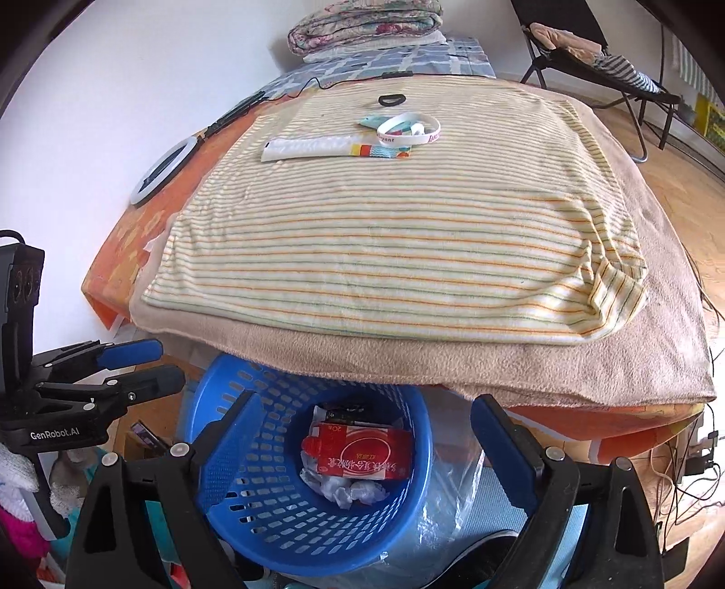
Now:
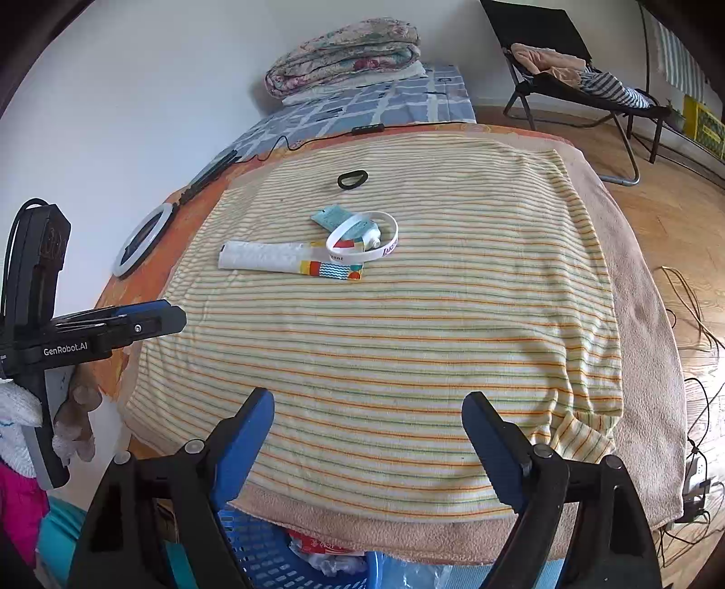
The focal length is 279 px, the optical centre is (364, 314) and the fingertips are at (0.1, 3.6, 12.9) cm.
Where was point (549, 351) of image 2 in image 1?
[578, 210]
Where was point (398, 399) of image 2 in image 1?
[457, 232]
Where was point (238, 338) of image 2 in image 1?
[285, 203]
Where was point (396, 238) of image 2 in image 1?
[439, 131]
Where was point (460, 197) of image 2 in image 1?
[489, 116]
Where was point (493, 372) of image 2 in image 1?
[534, 218]
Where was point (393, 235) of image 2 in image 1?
[435, 130]
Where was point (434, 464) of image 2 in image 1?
[498, 285]
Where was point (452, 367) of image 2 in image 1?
[499, 212]
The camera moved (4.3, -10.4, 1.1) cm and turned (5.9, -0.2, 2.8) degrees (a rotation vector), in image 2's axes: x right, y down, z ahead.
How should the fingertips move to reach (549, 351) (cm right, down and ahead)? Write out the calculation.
Same point in image 1: (578, 210)
Lens distortion: too large to triangulate
Depth by eye ≈ 16.7 cm
Right of the camera ≈ 13.2 cm
Down from the camera ≈ 2.7 cm
From the fingertips = (right, down, depth) - fingertips = (13.2, 2.7, 16.7) - (0.1, 3.6, 12.9) = (13.1, -0.9, 3.8) cm
Between the fingers? no
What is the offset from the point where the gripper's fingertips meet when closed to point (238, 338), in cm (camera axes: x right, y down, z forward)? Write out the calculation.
Same point in image 1: (285, 203)
Lens distortion: too large to triangulate
Depth by eye ≈ 25.6 cm
Right of the camera ≈ -12.5 cm
Down from the camera ≈ 2.3 cm
From the fingertips = (right, down, depth) - fingertips = (-12.5, 2.3, 25.6) - (0.1, 3.6, 12.9) = (-12.6, -1.3, 12.7) cm
Between the fingers? no
